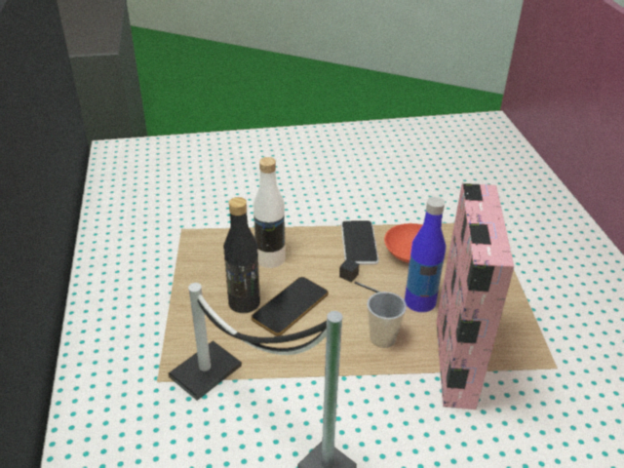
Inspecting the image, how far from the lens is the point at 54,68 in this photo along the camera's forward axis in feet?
4.592

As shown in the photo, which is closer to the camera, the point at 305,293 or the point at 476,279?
the point at 476,279

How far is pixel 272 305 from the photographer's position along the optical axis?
4.061 feet

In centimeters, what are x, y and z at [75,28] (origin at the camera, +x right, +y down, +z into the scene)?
(-80.5, -69.9, 227.9)

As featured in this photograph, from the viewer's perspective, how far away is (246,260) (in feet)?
3.792

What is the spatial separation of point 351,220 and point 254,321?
356 millimetres

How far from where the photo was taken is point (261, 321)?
1.206 meters

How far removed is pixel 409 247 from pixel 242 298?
382 millimetres

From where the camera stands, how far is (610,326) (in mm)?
1223

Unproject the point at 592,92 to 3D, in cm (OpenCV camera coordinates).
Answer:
(60.1, -30.4, 143.5)

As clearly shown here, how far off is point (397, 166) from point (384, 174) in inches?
1.94

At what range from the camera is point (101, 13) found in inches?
94.36

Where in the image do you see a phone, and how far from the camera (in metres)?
(289,306), 1.236 metres

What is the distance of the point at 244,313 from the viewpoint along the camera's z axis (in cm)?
123.2

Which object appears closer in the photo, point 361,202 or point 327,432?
point 327,432

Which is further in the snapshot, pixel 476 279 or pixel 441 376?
pixel 441 376

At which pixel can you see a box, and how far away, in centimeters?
(472, 294), 91.9 centimeters

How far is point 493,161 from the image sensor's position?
1663 mm

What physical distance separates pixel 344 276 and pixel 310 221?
0.654ft
